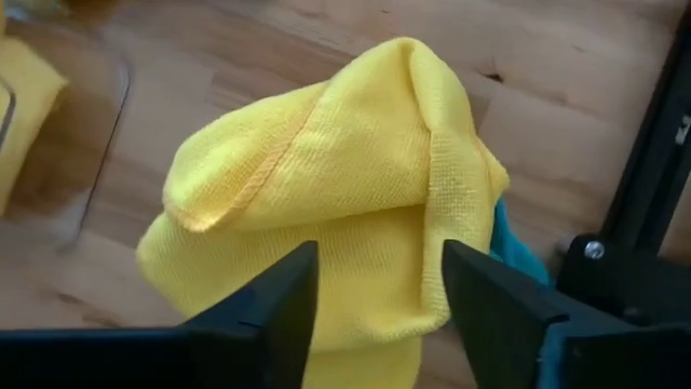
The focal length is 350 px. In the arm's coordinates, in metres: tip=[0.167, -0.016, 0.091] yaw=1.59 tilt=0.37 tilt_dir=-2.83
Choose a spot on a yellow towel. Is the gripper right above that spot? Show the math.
Yellow towel: at (346, 172)
Going straight down, the gripper lands at: (387, 236)
Gap right in the picture ≈ -0.016 m
Gap up in the picture ≈ 0.027 m
Picture right, in the arm's axes = (cos(yaw), sin(yaw)) = (cos(1.59), sin(1.59)) = (-0.019, 1.000)
Picture up, in the arm's axes = (-sin(yaw), cos(yaw)) = (-1.000, -0.019)
Move = gap right × picture right + gap up × picture up = -0.016 × (-0.019, 1.000) + 0.027 × (-1.000, -0.019) = (-0.027, -0.017) m
New position = tip + move = (0.167, -0.016) + (-0.027, -0.017) = (0.140, -0.033) m
Length of the move = √((-0.027)² + (-0.017)²) = 0.032 m
Lined up (within 0.02 m)? 0.032 ≥ 0.02, so no
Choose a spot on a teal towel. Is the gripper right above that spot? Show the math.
Teal towel: at (507, 243)
Going straight down, the gripper lands at: (387, 236)
Gap right in the picture ≈ 0.070 m
Gap up in the picture ≈ -0.009 m
Picture right, in the arm's axes = (cos(yaw), sin(yaw)) = (cos(1.59), sin(1.59)) = (-0.019, 1.000)
Picture up, in the arm's axes = (-sin(yaw), cos(yaw)) = (-1.000, -0.019)
Move = gap right × picture right + gap up × picture up = 0.070 × (-0.019, 1.000) + (-0.009) × (-1.000, -0.019) = (0.008, 0.070) m
New position = tip + move = (0.167, -0.016) + (0.008, 0.070) = (0.175, 0.054) m
Length of the move = √(0.008² + 0.070²) = 0.070 m
Lined up (within 0.02 m)? 0.070 ≥ 0.02, so no
